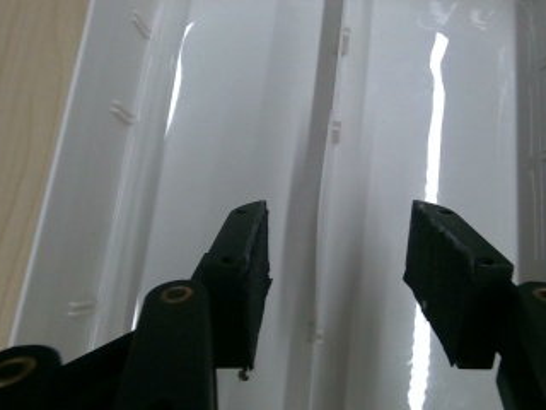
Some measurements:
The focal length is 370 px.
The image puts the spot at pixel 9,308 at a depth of twenty-six centimetres.
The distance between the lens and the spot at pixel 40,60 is thirty centimetres.
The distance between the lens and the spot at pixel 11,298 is twenty-six centimetres.
